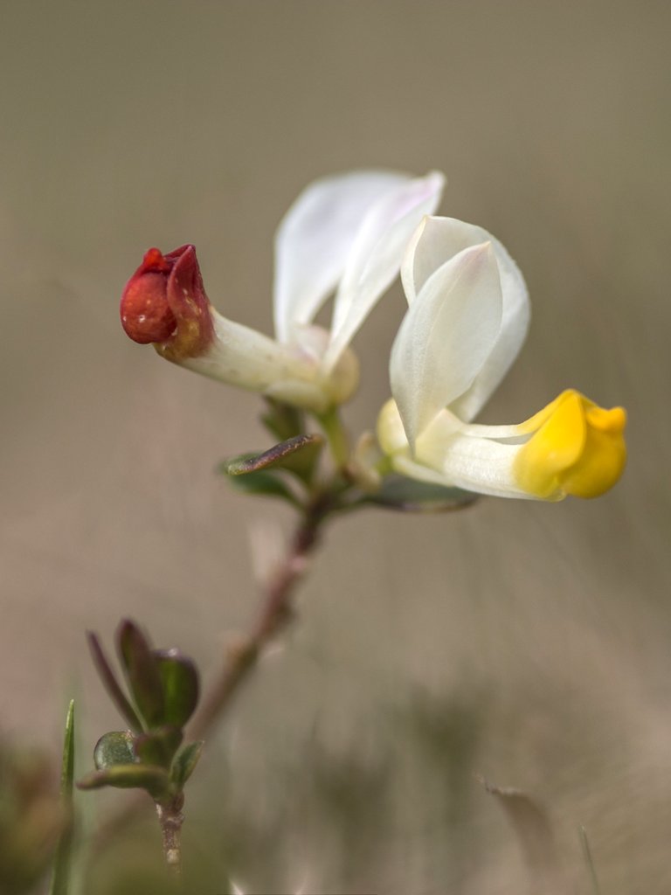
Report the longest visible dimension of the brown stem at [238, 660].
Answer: 2.7 centimetres
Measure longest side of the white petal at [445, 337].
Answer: 1.1 centimetres
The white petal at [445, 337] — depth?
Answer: 7.6 centimetres
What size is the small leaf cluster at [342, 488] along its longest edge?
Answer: 1.5 centimetres
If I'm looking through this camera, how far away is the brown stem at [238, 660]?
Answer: 8.9 centimetres
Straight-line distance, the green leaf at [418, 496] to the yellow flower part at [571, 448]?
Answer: 1.5 centimetres
